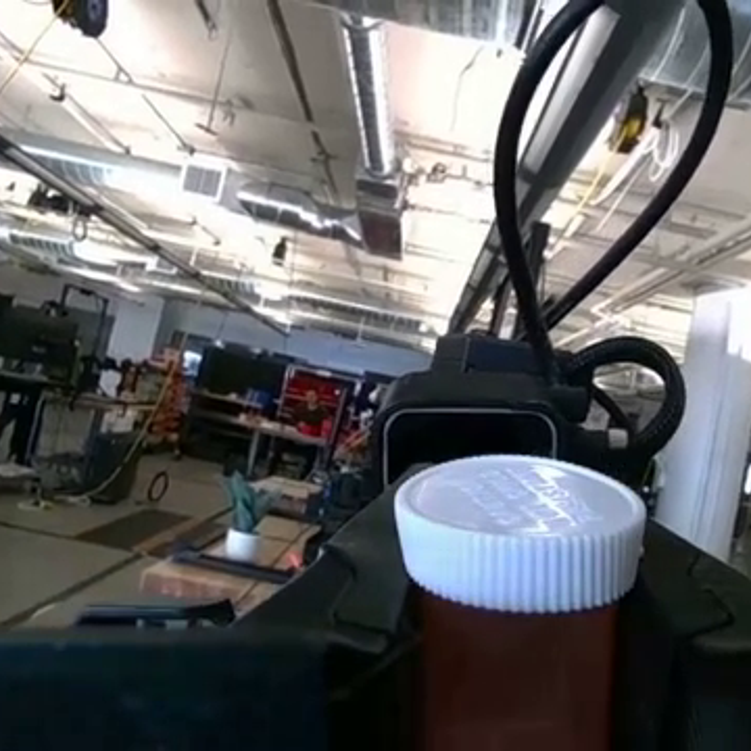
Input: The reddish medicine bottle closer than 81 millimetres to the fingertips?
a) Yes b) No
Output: a) Yes
